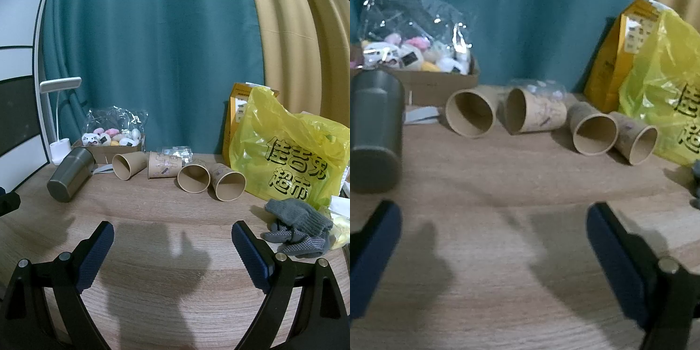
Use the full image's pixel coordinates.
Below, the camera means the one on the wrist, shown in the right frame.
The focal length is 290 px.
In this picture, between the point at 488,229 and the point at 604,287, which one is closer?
the point at 604,287

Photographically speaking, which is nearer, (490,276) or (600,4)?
(490,276)

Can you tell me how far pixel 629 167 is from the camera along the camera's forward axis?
1.471 feet

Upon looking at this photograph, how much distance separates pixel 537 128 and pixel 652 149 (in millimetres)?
206

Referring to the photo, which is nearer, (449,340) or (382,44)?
(449,340)

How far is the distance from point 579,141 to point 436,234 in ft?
0.962

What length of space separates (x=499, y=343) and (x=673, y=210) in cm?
30.5

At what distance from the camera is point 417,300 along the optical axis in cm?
21.2

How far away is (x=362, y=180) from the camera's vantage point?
0.872 feet

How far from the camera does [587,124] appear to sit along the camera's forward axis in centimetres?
47.4

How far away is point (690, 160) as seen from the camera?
1.551 feet

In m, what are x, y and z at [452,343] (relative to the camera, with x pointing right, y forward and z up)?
(-0.051, 0.192, -0.133)

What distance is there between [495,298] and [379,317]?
3.87 inches

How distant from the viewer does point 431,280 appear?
0.760ft

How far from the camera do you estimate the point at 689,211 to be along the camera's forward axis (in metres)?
0.387

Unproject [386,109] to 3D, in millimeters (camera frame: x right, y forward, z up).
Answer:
(-154, 291, 71)

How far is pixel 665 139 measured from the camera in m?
0.486
